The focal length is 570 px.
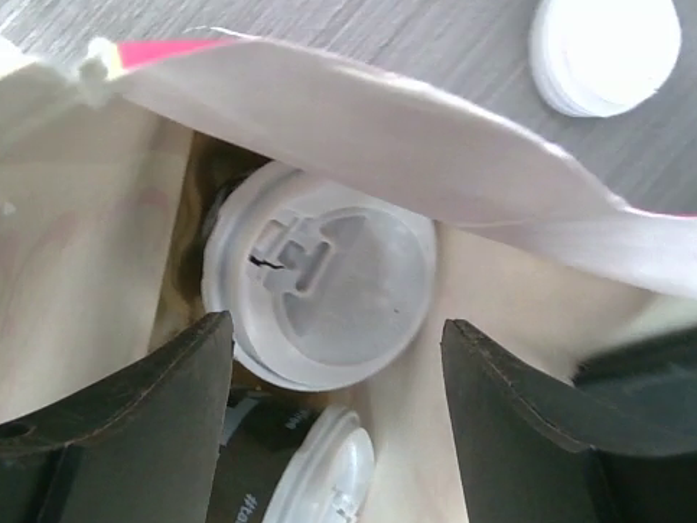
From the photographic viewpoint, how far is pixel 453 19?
32.0 centimetres

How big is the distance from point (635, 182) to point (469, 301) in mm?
281

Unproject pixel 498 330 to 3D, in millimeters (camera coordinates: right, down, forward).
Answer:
(47, 22, 178)

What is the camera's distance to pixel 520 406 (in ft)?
0.287

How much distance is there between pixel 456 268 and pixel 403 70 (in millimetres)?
162

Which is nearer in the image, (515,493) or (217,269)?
(515,493)

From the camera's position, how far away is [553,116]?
36.4 centimetres

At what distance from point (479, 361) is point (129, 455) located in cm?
6.5

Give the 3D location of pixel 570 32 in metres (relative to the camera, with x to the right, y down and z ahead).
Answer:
(0.127, -0.131, 0.322)

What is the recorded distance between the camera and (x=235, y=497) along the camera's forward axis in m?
0.210

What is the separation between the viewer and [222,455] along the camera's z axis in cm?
22.1

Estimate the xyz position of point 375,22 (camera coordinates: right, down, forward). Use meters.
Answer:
(0.015, -0.129, 0.304)

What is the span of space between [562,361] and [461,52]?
0.229m

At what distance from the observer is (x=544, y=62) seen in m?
0.336

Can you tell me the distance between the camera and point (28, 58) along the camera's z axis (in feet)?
0.728

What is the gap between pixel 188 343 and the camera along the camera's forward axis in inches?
4.73

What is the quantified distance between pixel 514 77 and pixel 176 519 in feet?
1.051

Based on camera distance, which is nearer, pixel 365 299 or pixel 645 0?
pixel 365 299

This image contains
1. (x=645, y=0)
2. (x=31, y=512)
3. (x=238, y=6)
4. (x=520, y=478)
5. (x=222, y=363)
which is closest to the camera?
(x=31, y=512)

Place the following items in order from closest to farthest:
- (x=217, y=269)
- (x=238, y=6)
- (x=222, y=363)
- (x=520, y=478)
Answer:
(x=520, y=478) < (x=222, y=363) < (x=217, y=269) < (x=238, y=6)

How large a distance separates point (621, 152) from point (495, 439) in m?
0.356

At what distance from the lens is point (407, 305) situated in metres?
0.204

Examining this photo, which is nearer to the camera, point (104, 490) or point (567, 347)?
point (104, 490)
